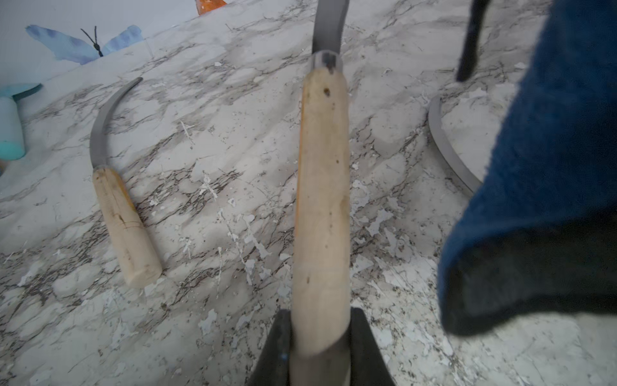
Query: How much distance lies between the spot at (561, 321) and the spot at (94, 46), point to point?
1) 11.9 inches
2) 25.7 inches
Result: 2
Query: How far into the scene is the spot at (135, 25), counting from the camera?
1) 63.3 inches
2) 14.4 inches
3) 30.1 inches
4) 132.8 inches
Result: 2
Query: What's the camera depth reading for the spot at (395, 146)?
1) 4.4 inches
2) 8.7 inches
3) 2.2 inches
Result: 2
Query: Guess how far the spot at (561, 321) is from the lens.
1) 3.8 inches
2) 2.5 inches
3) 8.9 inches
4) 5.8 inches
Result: 4
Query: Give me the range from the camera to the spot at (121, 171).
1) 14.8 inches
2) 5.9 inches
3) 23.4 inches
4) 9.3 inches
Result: 4
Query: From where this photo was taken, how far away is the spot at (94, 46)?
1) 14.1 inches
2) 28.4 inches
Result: 1
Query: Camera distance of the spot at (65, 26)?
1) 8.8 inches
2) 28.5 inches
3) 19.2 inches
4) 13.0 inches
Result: 4
